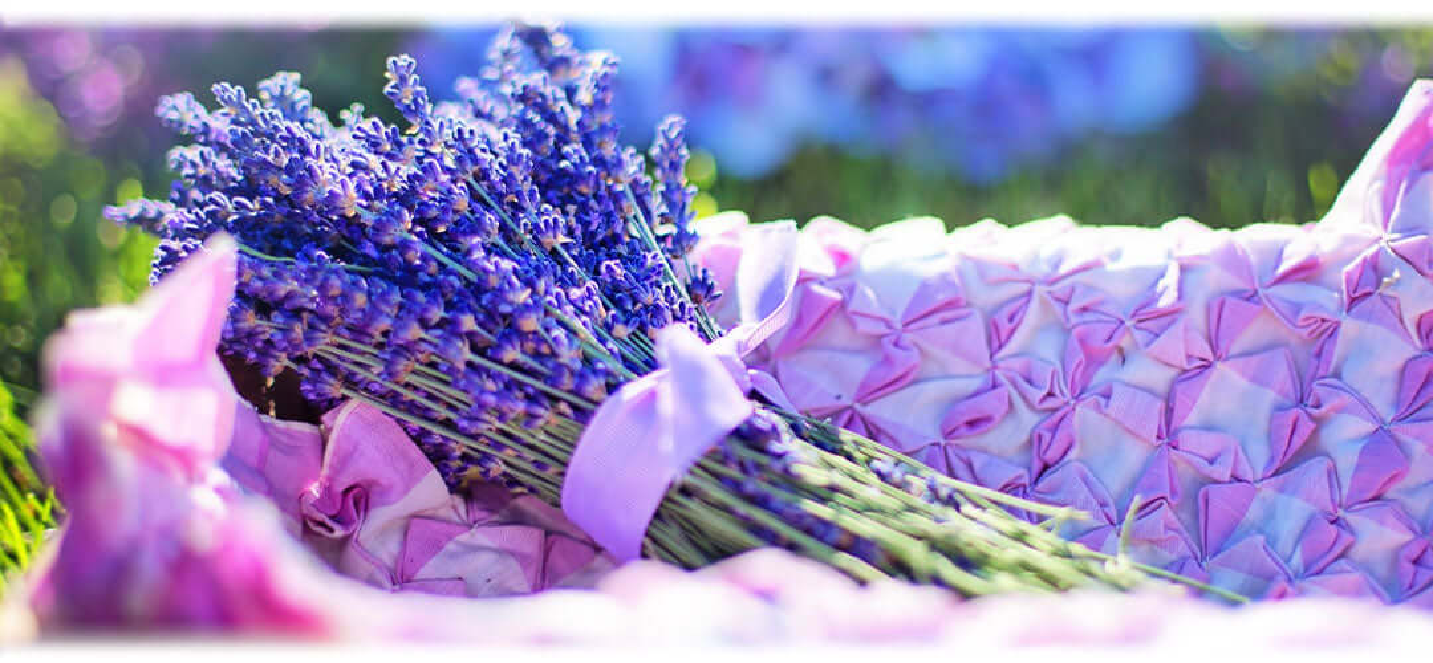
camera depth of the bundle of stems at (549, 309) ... 21.0 in.
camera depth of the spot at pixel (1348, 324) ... 23.8 in.
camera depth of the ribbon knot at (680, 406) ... 20.0 in.
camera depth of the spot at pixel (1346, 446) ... 23.5 in.
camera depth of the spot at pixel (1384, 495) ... 23.4 in.
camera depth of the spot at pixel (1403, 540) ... 23.0 in.
